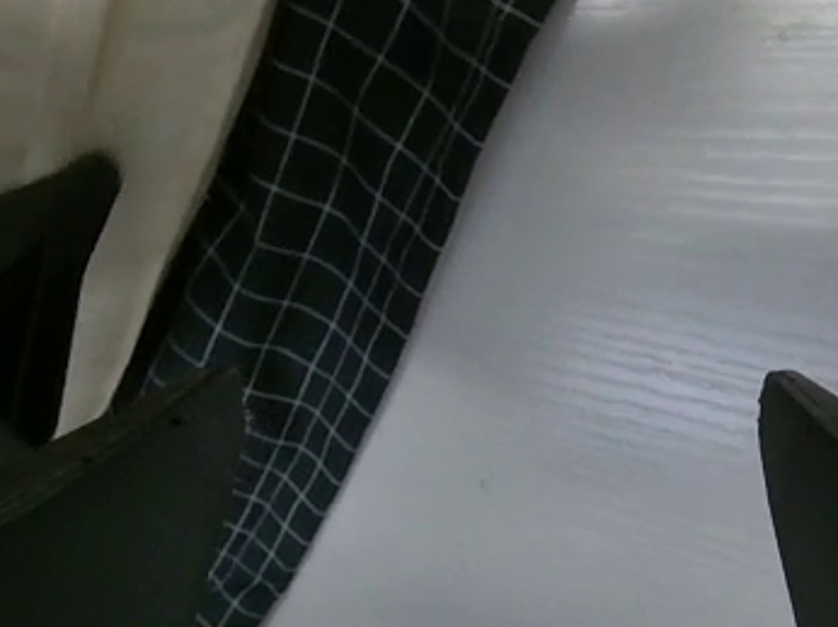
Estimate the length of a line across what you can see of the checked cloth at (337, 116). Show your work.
Real size ≈ 6.5 cm
Opposite edges: (252, 80), (470, 174)
Size in pixels = √((470 − 252)² + (174 − 80)²) = 237 px
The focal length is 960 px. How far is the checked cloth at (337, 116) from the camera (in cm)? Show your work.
Depth = focal length × real size ÷ size in pixels = 960 × 6.5 ÷ 237 = 26.3 cm
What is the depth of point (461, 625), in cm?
31.3
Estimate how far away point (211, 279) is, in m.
0.292
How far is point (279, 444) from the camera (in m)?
0.324
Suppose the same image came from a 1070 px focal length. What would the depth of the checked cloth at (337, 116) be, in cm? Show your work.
Depth = focal length × real size ÷ size in pixels = 1070 × 6.5 ÷ 237 = 29.3 cm
